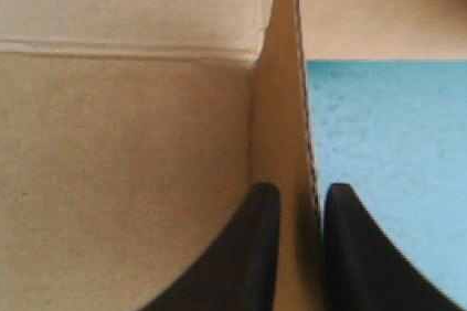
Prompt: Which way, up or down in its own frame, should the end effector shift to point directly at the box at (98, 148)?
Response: down

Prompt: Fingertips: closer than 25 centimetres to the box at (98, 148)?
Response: yep

